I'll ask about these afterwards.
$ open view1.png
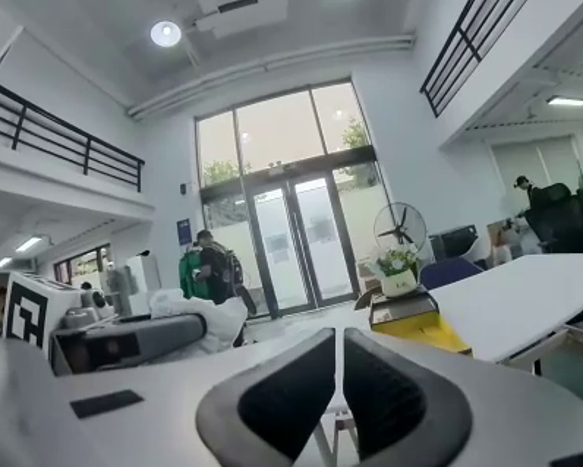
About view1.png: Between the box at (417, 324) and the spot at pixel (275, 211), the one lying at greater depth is the spot at pixel (275, 211).
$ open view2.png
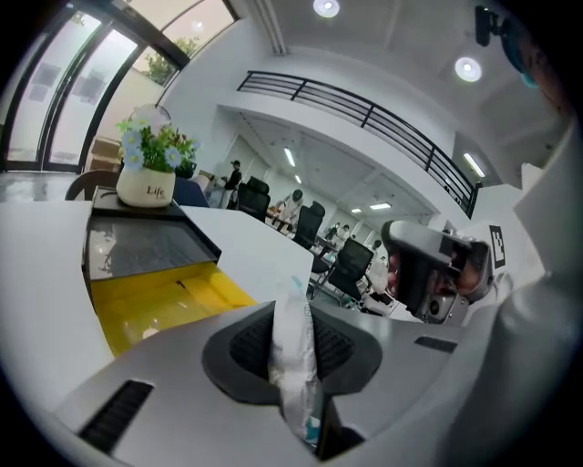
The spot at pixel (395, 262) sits 15 cm from the camera.
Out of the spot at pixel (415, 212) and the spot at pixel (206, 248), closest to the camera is the spot at pixel (206, 248).
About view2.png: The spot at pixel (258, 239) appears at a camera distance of 63 cm.
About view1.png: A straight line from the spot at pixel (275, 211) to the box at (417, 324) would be 372 cm long.
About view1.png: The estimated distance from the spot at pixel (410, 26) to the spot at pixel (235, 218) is 523 cm.
